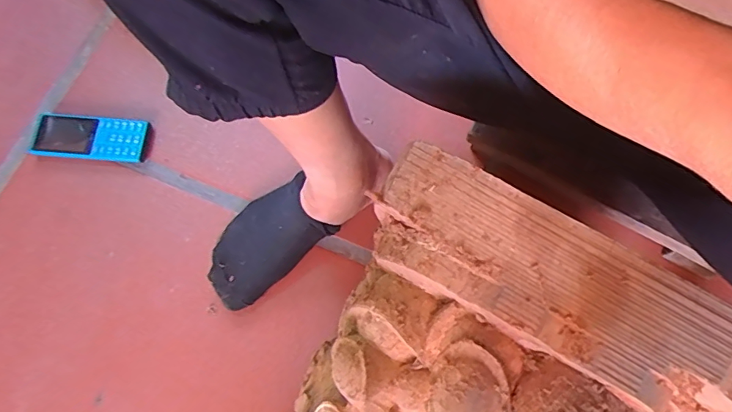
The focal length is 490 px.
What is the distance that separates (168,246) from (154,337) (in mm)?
96

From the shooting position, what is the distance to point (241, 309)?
0.520m

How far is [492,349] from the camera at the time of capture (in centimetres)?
24.1

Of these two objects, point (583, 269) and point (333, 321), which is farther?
point (333, 321)

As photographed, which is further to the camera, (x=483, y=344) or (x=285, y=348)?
(x=285, y=348)

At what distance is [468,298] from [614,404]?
83 mm

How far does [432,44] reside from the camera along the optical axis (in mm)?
271

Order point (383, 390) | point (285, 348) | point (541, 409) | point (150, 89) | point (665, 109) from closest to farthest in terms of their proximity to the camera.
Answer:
point (665, 109), point (541, 409), point (383, 390), point (285, 348), point (150, 89)

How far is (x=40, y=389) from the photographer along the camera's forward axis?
0.503 metres

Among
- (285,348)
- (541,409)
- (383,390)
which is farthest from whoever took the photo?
(285,348)

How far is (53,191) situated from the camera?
0.570m

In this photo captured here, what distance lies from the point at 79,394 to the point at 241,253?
20.9 centimetres

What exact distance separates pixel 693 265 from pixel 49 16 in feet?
2.953

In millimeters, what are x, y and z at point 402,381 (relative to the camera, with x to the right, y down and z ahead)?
(19, 89, 248)

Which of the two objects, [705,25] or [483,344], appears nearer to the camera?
[705,25]

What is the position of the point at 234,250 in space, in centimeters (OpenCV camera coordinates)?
(-13.8, 4.7, 52.1)

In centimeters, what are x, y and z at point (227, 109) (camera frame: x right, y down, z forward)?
(-8.6, -6.1, 30.8)

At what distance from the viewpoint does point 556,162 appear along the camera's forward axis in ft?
1.514

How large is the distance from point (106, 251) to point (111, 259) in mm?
11

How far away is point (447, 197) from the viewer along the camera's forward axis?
251 millimetres

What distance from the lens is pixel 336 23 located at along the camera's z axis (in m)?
0.238

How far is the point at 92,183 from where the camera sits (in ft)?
1.862

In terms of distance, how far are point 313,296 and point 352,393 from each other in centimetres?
28.3
